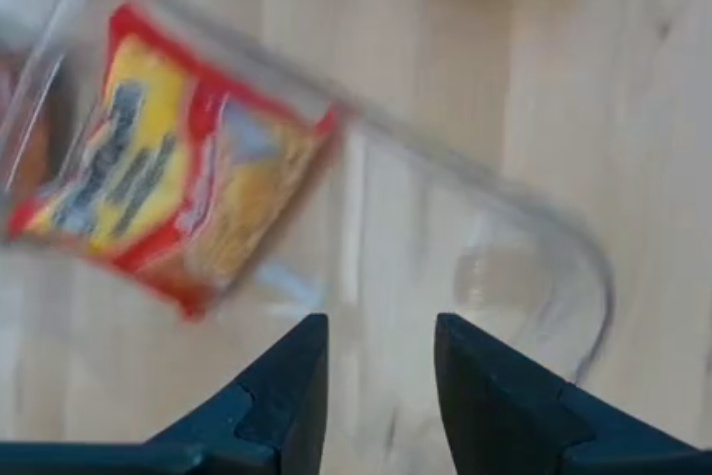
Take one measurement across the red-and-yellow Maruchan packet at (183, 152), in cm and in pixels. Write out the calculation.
Physical span ≈ 12.7 cm
Opposite edges: (124, 271), (223, 73)
Apparent span = √((223 − 124)² + (271 − 73)²) = 221 px
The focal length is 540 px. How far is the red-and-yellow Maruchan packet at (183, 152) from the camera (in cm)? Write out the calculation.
Depth = focal length × physical span / apparent span = 540 × 12.7 / 221 = 31.0 cm
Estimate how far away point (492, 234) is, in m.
0.266
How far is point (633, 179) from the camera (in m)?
0.242
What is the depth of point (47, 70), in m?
0.377
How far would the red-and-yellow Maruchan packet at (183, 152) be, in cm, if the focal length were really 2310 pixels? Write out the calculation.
Depth = focal length × physical span / apparent span = 2310 × 12.7 / 221 = 132.7 cm
